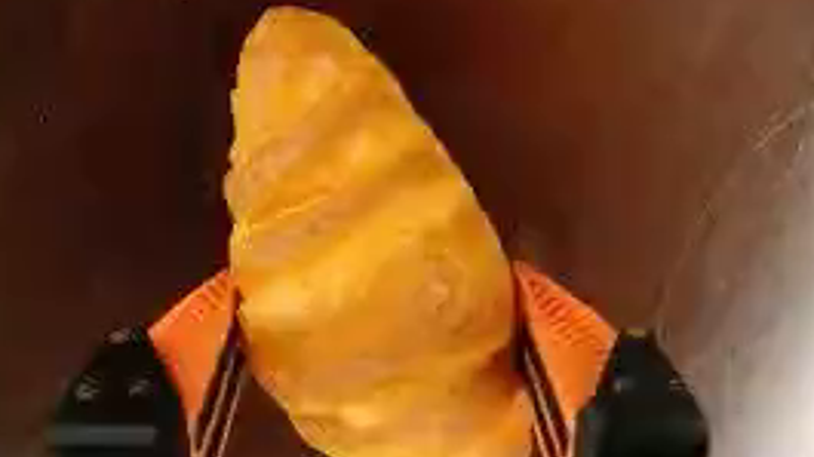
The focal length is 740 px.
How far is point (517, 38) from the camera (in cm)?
18.8
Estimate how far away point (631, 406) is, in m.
0.128
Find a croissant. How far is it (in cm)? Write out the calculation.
Location: (379, 289)
Endpoints: (237, 292), (508, 258)
Size in pixels = sqrt((508 - 237)^2 + (292 - 258)^2) = 273 px
Physical size: about 6.1 cm
Distance = focal length * physical size / size in pixels = 740 * 6.1 / 273 = 16.5 cm
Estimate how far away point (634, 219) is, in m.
0.197
